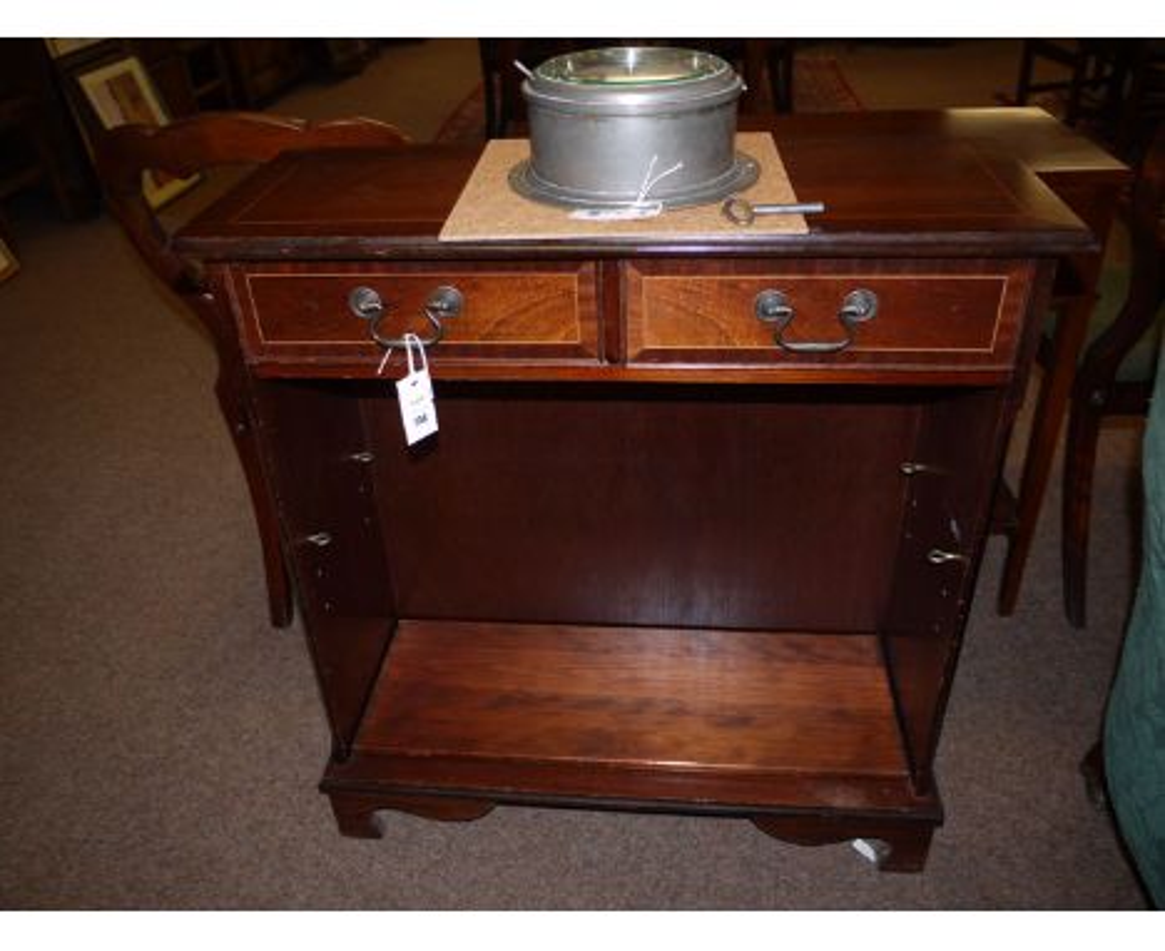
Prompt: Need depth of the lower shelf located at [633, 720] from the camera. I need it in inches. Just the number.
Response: 60.8

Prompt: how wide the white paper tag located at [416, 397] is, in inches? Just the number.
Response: 1.3

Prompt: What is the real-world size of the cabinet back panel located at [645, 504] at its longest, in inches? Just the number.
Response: 25.4

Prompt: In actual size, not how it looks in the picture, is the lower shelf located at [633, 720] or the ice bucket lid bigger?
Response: lower shelf

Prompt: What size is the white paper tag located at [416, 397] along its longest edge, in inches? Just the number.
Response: 3.9

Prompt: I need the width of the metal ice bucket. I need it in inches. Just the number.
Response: 7.0

